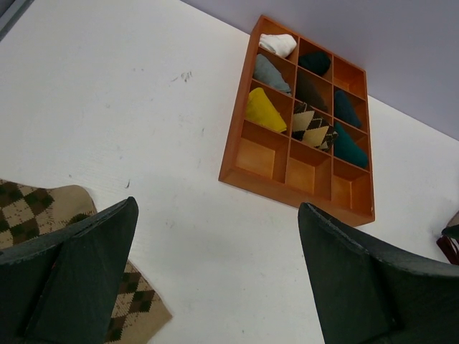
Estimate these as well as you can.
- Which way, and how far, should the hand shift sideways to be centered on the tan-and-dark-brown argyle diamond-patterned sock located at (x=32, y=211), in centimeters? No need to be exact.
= left 21
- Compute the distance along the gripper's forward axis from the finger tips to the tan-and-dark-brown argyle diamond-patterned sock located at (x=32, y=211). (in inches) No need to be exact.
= 3
